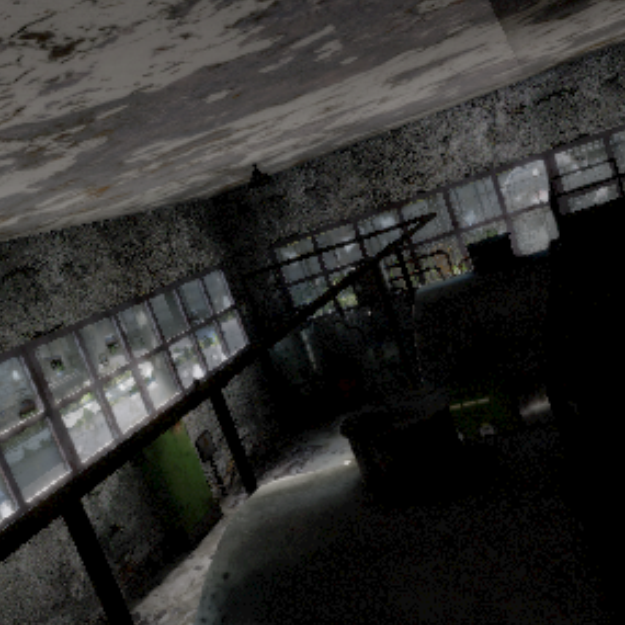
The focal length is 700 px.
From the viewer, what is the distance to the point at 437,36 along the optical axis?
7.41 m

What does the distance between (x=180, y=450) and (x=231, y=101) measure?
30.8ft

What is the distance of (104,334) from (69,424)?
29718mm

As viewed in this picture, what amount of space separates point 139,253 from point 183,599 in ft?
25.2

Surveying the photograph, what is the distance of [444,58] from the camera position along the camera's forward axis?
9.10m

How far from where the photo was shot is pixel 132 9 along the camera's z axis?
372 centimetres

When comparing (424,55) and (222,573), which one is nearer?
(222,573)

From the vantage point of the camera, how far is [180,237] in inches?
712

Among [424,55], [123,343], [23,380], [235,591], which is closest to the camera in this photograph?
[235,591]

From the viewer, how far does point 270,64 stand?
19.9ft

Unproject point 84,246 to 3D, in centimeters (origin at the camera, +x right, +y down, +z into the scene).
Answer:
(-466, -134, 1455)

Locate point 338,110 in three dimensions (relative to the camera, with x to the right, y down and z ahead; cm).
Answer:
(40, -307, 1072)

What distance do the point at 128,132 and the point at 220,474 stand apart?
11.4 meters

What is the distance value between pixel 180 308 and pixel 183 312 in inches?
4.7

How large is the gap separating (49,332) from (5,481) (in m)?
2.86

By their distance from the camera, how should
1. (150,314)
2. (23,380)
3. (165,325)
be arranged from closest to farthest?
(150,314), (23,380), (165,325)

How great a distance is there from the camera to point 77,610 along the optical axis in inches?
466

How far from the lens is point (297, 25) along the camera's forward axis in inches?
201

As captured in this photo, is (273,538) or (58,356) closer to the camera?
(273,538)

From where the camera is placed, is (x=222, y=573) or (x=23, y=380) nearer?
(x=222, y=573)

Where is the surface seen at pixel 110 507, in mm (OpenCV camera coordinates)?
(-3754, 3645, 13182)

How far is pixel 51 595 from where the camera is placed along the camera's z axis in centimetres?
1144

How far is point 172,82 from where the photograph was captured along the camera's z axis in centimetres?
551
